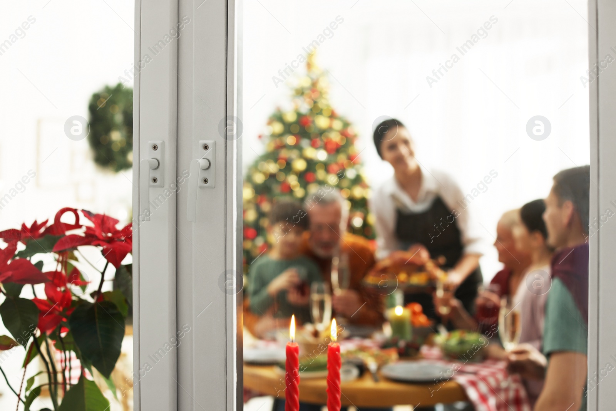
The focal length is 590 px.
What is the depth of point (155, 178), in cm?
172.4
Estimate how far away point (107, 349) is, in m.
1.726
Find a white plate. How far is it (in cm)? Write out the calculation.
Pixel: (417, 371)
Edges: (380, 371), (452, 372)
Apparent size = sqrt((452 - 380)^2 + (372 - 371)^2) = 72 px
True size: about 22.6 cm
Depth = focal length * true size / apparent size = 590 * 22.6 / 72 = 185.2 cm
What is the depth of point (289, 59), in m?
1.772
